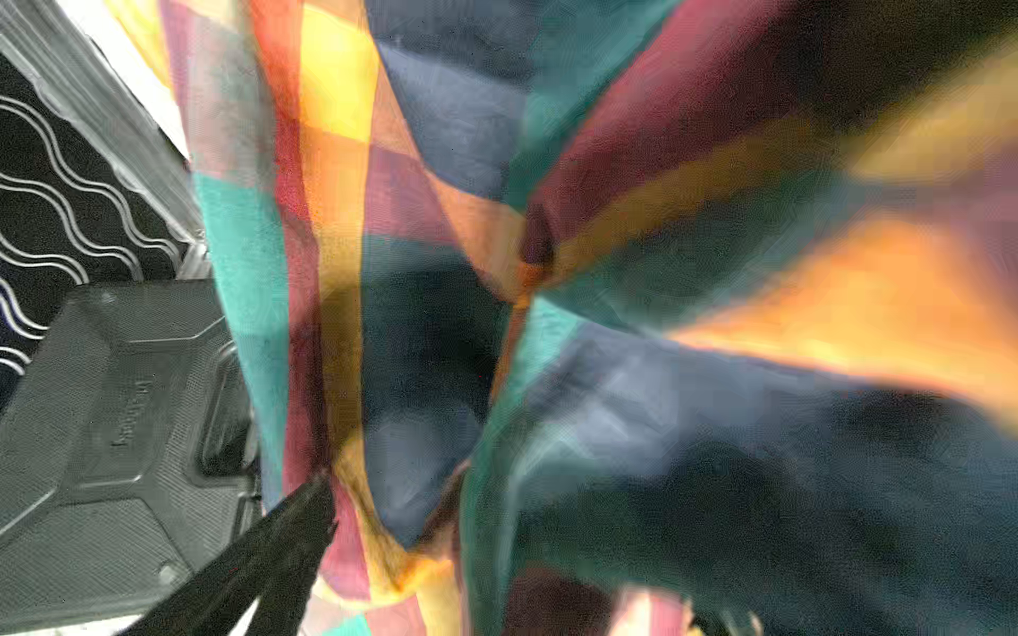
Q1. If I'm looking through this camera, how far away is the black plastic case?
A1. 25.2 cm

